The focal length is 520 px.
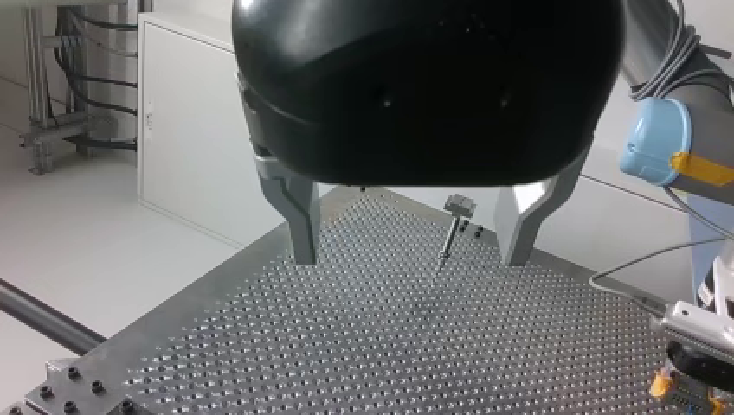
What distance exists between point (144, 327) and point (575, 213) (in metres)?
1.128

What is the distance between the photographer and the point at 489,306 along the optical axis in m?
0.786

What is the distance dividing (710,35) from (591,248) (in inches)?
22.27

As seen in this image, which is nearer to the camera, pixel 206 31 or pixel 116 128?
pixel 206 31

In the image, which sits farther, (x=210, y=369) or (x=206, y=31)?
(x=206, y=31)

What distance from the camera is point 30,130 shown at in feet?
6.775

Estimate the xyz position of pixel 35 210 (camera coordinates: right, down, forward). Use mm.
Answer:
(-1242, -51, 1942)

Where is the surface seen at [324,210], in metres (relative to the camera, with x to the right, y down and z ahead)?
(-0.085, -0.024, 0.925)

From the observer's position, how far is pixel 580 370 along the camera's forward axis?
0.704m

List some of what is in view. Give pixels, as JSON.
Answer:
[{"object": "clip", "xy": [450, 227]}]

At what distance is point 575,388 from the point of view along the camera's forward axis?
671mm

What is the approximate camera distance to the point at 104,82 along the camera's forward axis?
2063 mm

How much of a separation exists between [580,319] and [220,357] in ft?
1.777

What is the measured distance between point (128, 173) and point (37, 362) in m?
1.092

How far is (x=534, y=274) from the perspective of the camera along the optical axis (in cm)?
90.5

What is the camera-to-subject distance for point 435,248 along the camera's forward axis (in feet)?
2.959

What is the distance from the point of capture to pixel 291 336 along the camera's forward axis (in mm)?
633

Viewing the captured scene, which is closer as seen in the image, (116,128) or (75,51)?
(75,51)
